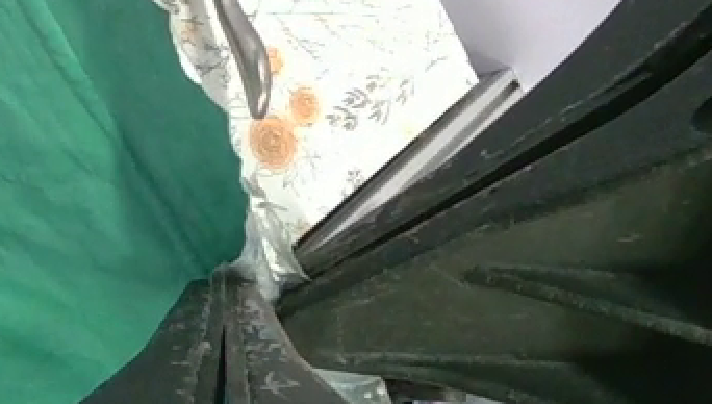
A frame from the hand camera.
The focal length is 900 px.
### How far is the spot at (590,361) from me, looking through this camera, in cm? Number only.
17.1

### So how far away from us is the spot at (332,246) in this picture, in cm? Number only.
15.8

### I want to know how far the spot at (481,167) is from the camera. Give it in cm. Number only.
15.5

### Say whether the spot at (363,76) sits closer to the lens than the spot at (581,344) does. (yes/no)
No

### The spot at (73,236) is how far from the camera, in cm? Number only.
15.6

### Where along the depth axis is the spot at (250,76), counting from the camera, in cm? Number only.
56.7

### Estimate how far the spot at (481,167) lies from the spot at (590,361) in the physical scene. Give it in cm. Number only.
4.4

